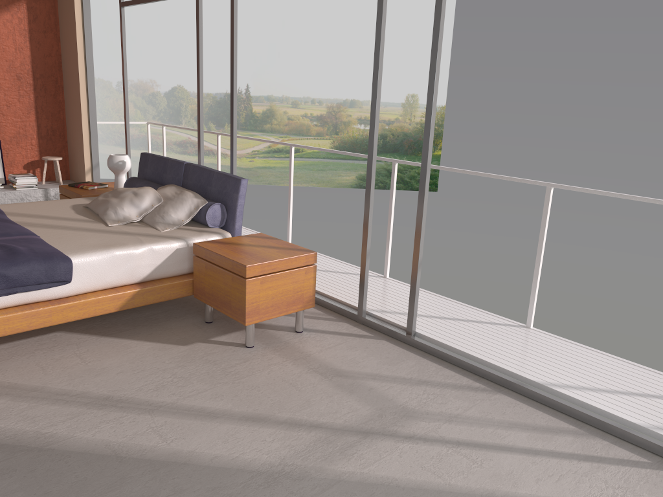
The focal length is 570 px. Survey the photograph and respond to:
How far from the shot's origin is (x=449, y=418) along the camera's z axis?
2.94 meters

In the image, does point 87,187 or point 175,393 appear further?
point 87,187

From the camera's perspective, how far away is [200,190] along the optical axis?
4.60 meters

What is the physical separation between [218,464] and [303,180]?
22.4 meters

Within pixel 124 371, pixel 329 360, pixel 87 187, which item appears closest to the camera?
pixel 124 371

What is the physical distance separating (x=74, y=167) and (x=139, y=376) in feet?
17.5

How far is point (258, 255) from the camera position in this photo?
363 centimetres

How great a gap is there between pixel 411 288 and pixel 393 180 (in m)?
1.26

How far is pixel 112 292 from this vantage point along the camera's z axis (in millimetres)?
3591

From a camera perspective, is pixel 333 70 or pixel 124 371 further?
pixel 333 70

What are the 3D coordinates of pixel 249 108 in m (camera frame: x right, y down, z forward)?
(-3.37, -5.77, 23.62)

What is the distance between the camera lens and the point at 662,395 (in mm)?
3133

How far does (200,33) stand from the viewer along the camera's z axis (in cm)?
512

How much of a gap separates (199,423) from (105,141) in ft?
76.2

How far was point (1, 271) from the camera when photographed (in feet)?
10.3

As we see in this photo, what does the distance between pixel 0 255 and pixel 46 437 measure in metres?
1.18

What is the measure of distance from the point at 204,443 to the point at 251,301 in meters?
1.04

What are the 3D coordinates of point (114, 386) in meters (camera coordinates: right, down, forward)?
(-1.17, 0.74, 3.09)

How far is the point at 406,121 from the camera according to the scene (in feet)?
79.0

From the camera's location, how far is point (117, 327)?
3830 mm

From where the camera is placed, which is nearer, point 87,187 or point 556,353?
point 556,353

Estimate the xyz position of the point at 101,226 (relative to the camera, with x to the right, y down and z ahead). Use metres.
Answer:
(-1.66, -0.16, 4.14)

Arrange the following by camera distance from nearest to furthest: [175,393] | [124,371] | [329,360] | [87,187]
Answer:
[175,393], [124,371], [329,360], [87,187]
